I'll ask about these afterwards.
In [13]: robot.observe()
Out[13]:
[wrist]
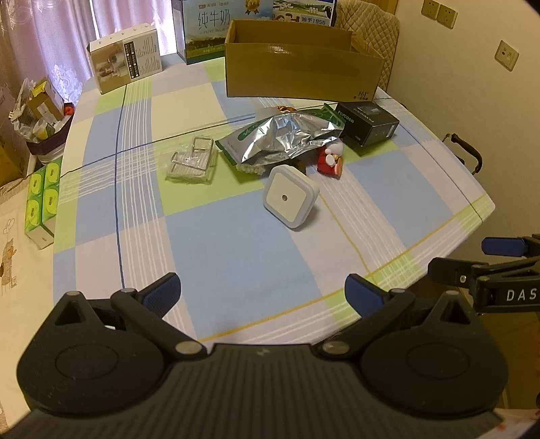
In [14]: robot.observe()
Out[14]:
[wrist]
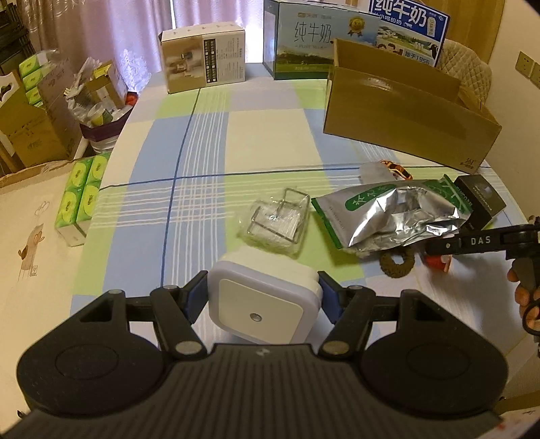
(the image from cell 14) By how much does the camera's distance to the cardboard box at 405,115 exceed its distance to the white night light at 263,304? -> 9.1 in
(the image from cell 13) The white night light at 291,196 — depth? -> 12.3 in
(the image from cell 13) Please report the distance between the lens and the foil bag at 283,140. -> 14.4 in
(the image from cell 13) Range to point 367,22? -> 32.7 in
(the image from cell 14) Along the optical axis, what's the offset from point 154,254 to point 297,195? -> 1.8 in
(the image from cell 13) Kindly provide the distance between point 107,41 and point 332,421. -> 30.1 in
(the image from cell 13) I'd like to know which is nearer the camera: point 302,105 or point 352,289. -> Point 352,289
